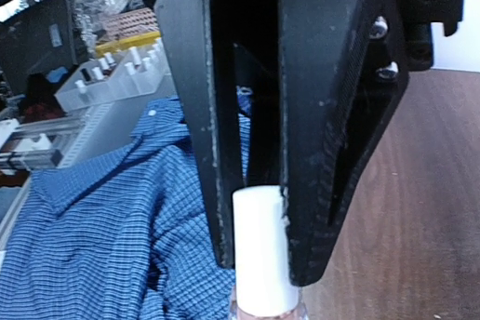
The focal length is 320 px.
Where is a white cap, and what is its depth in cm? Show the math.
Pixel: (267, 294)
Edge pixels: (235, 252), (287, 250)
Apparent span = √((287 - 235)² + (252 - 250)²) = 52 px
Physical span ≈ 1.2 cm
Distance from the camera = focal length · physical span / apparent span = 320 · 1.2 / 52 = 7.4 cm
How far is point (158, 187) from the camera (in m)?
0.41
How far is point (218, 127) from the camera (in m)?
0.07
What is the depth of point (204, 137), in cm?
7.3
